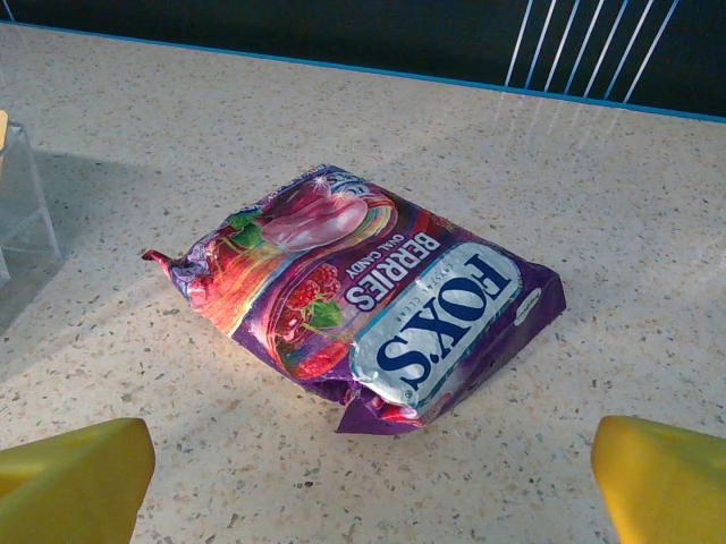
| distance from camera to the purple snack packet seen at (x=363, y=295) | 16.9 centimetres |
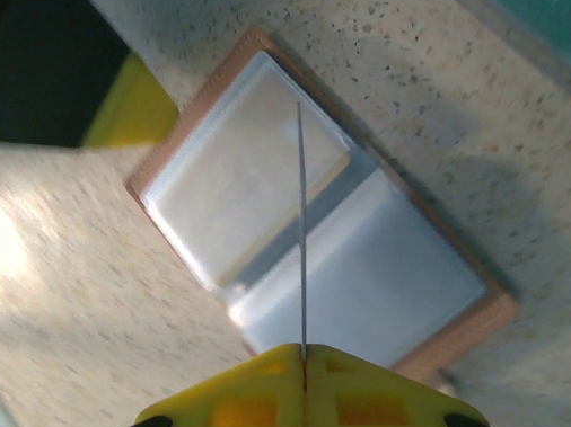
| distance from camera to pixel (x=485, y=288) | 16.1 centimetres |
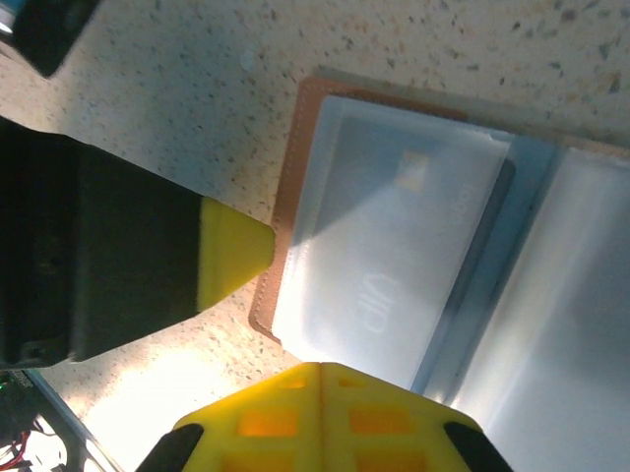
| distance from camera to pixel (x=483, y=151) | 10.1 centimetres |
